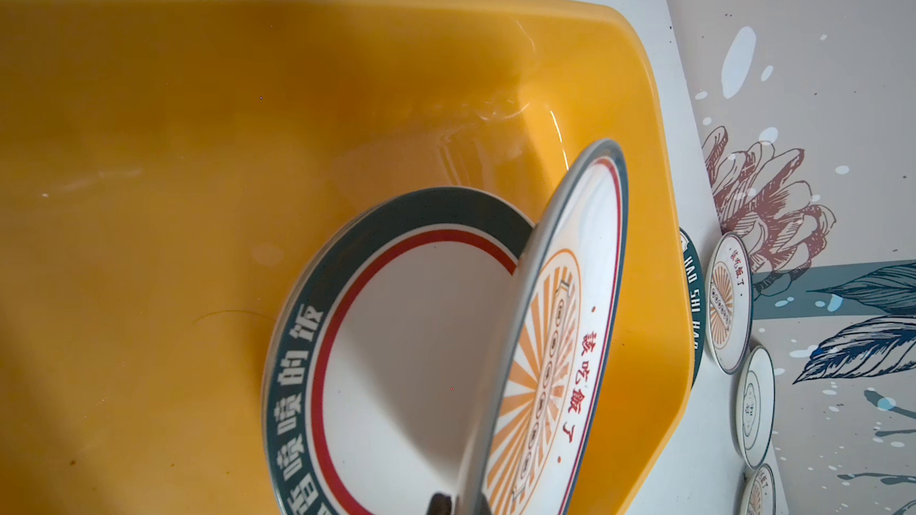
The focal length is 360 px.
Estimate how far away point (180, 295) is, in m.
0.14
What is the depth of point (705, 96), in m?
0.44
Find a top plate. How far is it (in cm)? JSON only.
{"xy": [731, 308], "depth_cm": 52.3}
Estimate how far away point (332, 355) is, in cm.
13.3
